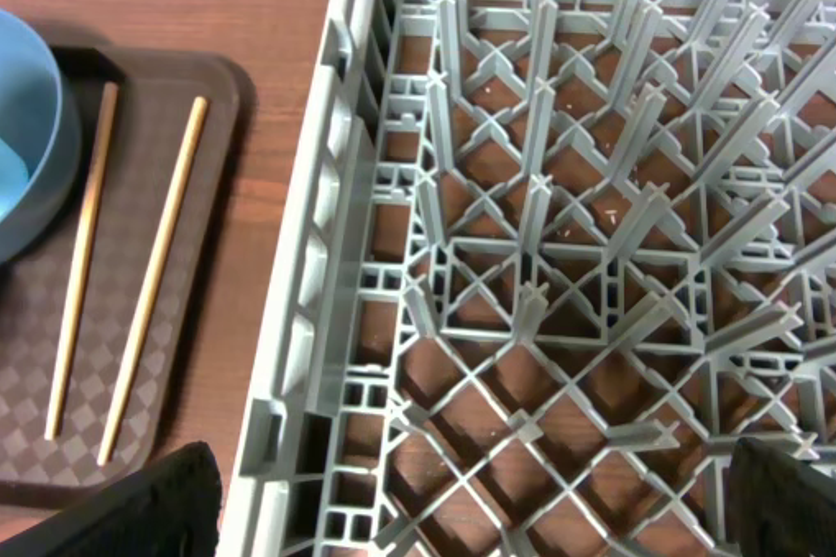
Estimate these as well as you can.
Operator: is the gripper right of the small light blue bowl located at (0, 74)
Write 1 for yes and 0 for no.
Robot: 1
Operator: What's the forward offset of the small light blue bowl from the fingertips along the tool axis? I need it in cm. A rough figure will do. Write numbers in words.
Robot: thirty-one centimetres
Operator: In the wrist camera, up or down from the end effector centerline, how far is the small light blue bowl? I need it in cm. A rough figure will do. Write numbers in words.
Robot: six centimetres up
